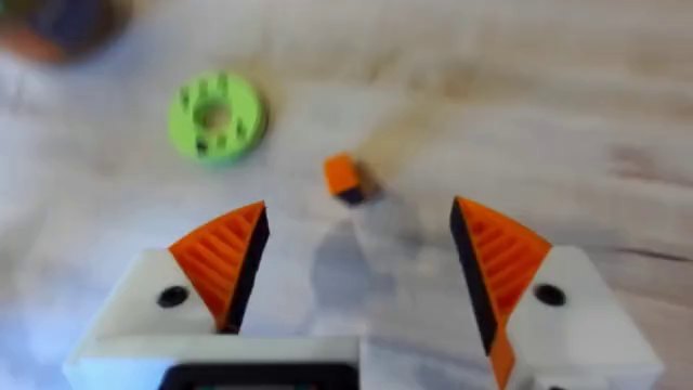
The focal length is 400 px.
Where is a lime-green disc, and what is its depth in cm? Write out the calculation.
Location: (218, 122)
Opposite edges: (169, 117), (264, 117)
Size in pixels = 264 - 169 = 95 px
True size: about 8.9 cm
Distance = focal length * true size / size in pixels = 400 * 8.9 / 95 = 37.5 cm
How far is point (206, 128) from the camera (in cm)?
37.2
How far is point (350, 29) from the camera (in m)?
0.380
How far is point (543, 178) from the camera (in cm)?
32.9
